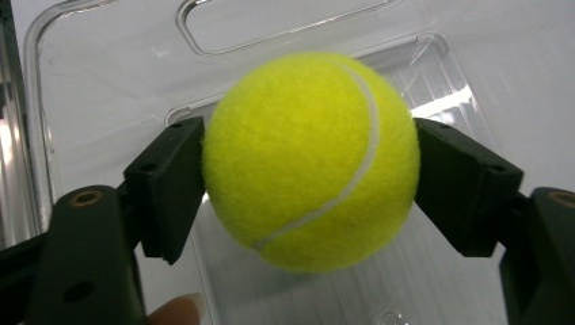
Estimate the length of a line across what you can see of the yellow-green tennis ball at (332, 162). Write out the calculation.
Real span ≈ 6.7 cm
Opposite edges: (204, 162), (418, 162)
Span in the image = 418 - 204 = 214 px
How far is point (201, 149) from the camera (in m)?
0.10
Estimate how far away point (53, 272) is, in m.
0.05
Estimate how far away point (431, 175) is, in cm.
9.3
